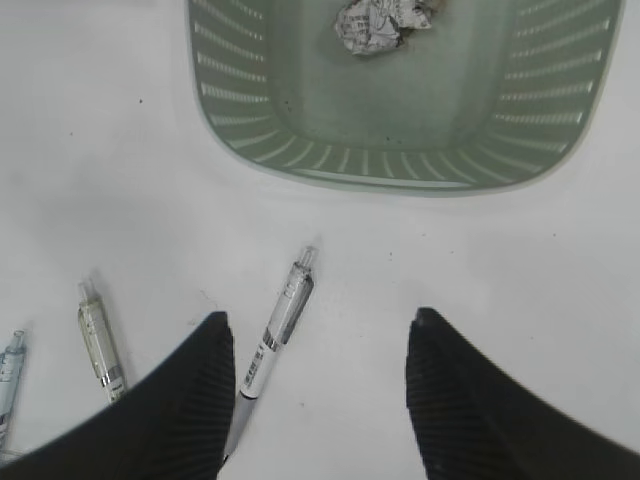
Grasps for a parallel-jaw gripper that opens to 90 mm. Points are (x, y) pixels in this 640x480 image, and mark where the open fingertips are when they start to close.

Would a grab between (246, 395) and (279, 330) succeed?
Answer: No

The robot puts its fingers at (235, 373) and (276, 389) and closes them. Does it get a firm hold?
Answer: Yes

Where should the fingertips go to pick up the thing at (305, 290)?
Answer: [[239, 345], [293, 369]]

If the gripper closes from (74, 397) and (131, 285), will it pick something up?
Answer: No

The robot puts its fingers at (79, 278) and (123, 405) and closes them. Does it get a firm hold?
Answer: Yes

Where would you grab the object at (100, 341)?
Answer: [[75, 348], [130, 336]]

